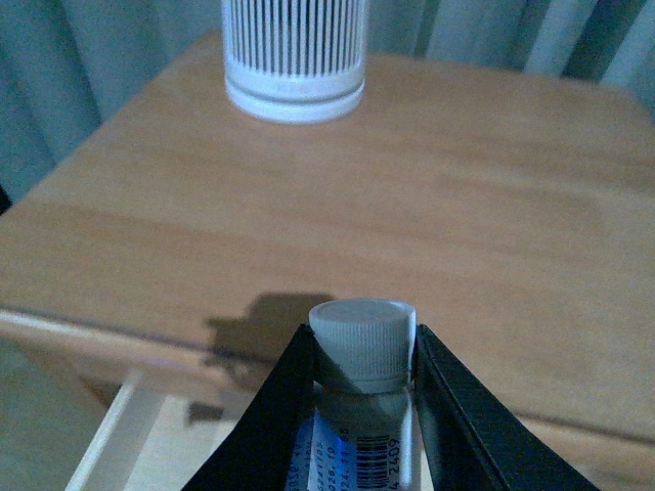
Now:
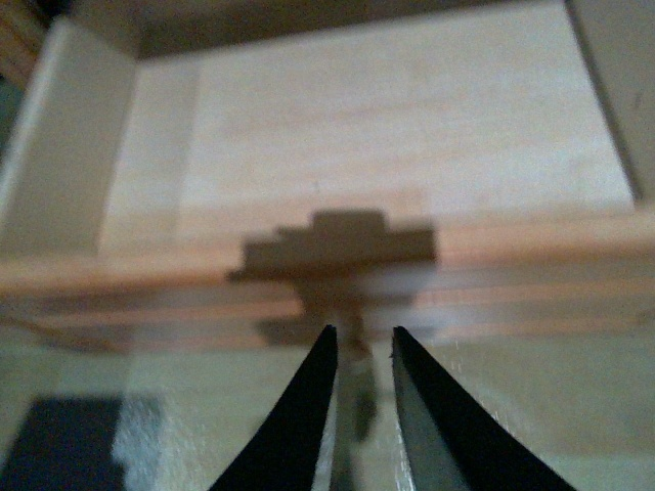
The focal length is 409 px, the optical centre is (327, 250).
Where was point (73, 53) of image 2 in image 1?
[132, 397]
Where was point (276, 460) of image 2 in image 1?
on the gripper
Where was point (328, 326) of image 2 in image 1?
on the gripper
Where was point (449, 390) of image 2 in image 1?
on the gripper
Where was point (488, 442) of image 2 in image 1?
on the gripper
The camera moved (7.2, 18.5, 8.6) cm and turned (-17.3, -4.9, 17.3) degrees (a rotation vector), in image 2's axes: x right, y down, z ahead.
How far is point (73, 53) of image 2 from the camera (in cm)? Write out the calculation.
Same point in image 1: (132, 397)
Lens distortion: small
Corrected for the turn = (132, 397) rotated by (17.3, 4.9, -17.3) degrees = (215, 307)
Disparity in y = 307 − 53 = 254 px
Pixels from centre = 307 − 250 = 57 px
Depth = (focal length × move down − pixels from centre × move ahead) / disparity = (409 × 18.5 − 57 × 8.6) / 254 = (7566.5 − 490.2) / 254 = 7076.3 / 254 = 27.9 cm
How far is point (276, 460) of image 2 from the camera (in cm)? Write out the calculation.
Same point in image 1: it moves with the camera, so can't triangulate
Depth ≈ 6.0 cm
